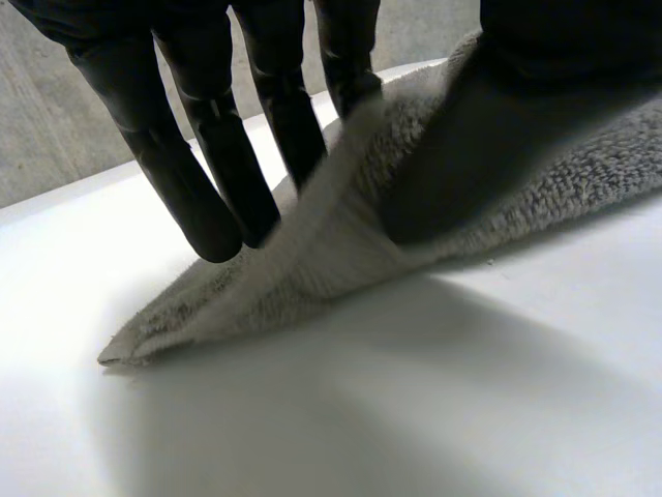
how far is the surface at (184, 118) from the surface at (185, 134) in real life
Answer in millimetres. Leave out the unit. 22
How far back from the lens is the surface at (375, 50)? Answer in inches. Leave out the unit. 32.9
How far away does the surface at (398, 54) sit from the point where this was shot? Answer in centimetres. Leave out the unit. 88.0
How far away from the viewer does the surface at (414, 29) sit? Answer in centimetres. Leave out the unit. 89.6
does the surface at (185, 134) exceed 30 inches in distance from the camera No
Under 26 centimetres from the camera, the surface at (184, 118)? No
